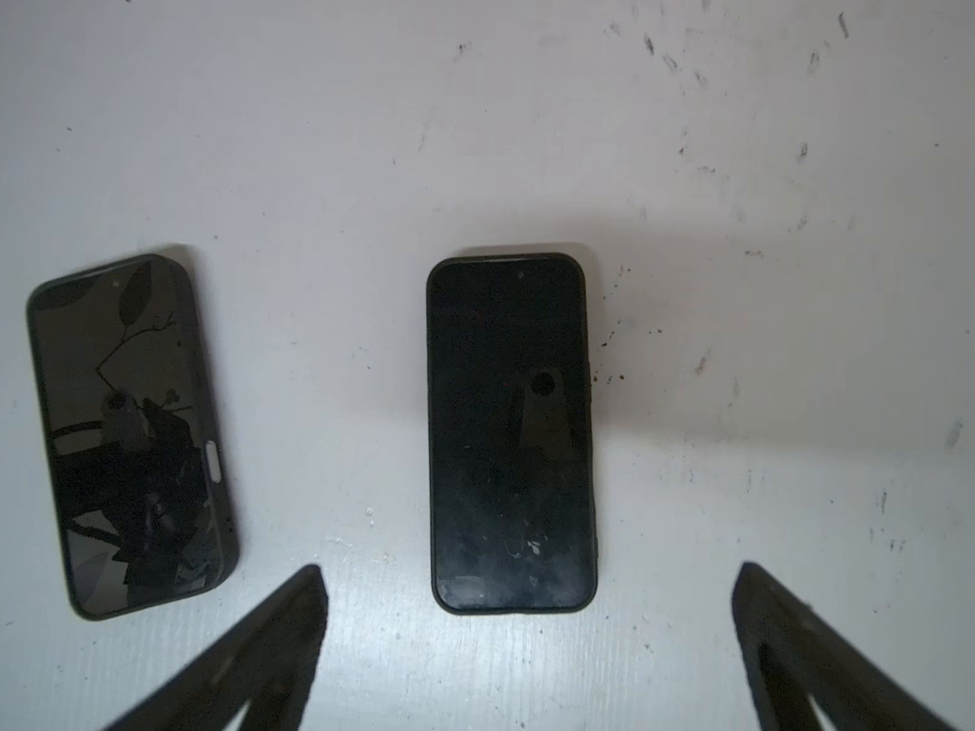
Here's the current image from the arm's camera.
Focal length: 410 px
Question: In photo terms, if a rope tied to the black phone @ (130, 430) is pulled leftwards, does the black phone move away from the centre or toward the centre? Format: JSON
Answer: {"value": "away from the centre"}

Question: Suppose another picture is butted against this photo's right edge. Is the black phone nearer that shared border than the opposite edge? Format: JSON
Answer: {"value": "no"}

